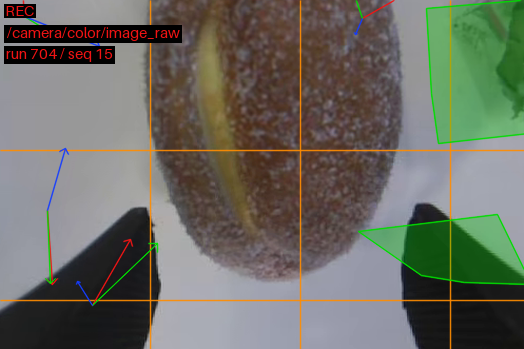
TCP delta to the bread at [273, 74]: left 0 centimeters, up 4 centimeters, back 0 centimeters
